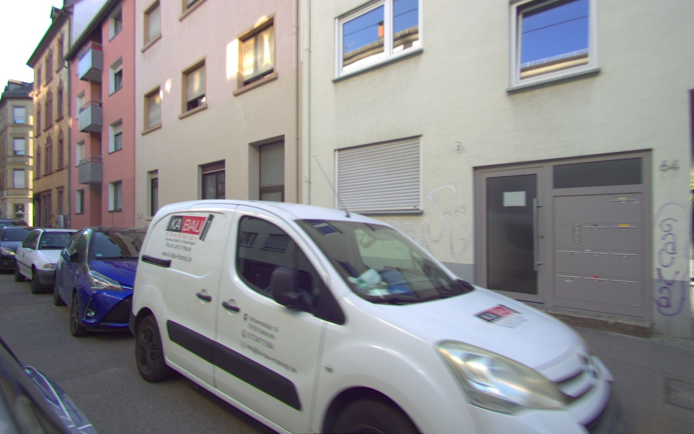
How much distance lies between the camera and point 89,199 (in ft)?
64.0

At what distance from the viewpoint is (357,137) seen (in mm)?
7173

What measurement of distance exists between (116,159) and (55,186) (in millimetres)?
12686

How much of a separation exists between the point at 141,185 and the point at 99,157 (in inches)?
291

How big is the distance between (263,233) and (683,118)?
480 centimetres

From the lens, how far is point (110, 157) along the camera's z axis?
1712 cm

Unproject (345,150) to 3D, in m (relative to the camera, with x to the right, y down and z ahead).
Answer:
(0.08, -1.31, 7.47)

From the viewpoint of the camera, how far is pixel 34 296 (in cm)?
766

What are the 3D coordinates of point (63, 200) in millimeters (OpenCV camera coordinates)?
(-18097, -984, 23483)

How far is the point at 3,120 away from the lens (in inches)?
1677

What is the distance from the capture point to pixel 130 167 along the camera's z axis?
1530cm

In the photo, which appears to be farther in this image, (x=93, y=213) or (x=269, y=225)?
(x=93, y=213)

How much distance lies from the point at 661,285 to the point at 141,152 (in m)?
16.3

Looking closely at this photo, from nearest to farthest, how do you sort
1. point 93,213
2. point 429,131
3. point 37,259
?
point 429,131 < point 37,259 < point 93,213

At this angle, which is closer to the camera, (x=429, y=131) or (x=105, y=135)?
(x=429, y=131)

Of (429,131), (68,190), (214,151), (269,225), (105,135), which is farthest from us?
(68,190)

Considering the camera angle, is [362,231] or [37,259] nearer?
[362,231]

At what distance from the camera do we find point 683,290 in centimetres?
407

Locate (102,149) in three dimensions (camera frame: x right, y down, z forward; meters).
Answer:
(-11.94, -3.20, 18.00)

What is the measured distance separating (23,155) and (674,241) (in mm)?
54608

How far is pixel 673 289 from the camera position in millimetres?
4114

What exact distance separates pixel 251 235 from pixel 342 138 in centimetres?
489

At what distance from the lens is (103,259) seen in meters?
5.26
